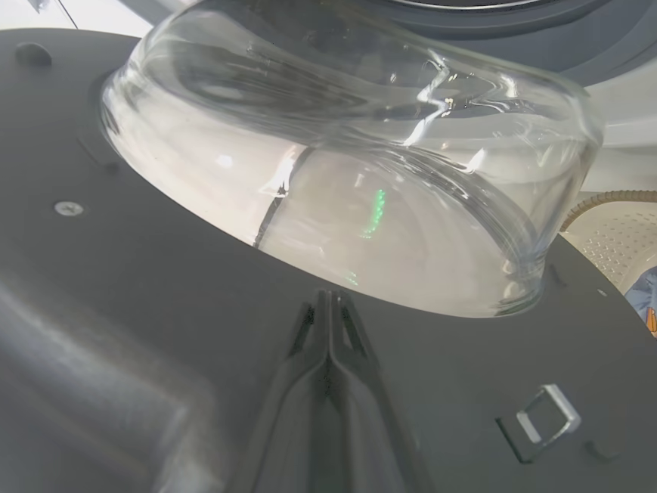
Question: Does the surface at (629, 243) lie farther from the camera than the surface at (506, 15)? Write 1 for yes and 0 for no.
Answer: 1

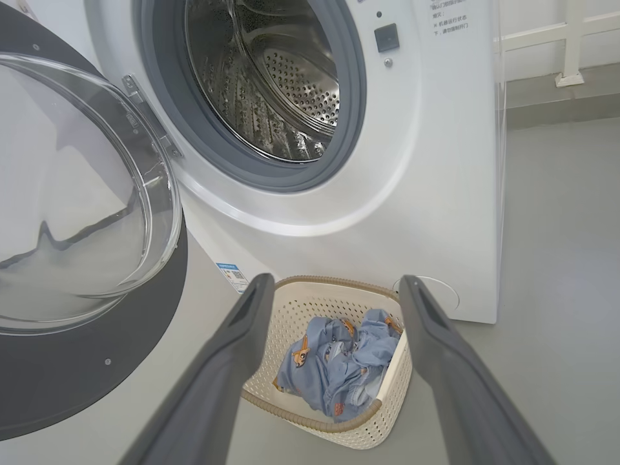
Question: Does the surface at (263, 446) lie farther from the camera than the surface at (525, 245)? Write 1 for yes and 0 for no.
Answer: 0

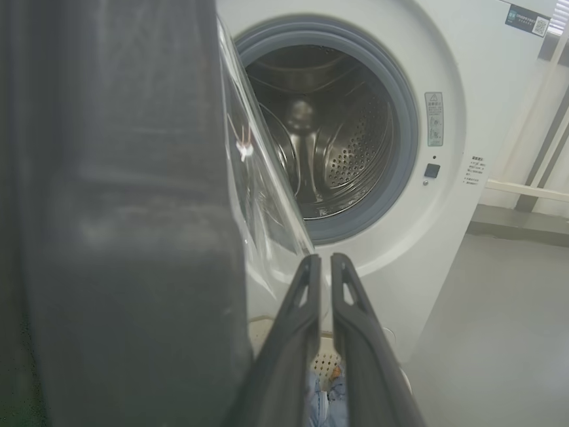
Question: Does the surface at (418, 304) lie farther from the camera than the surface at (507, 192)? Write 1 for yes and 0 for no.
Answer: 0

